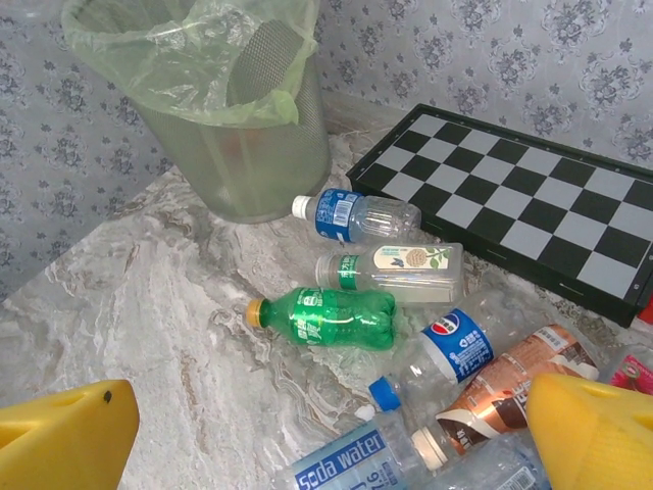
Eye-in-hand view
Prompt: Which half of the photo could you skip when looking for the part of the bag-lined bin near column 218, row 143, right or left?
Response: right

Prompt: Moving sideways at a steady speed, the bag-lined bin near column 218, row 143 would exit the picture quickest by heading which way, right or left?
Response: left

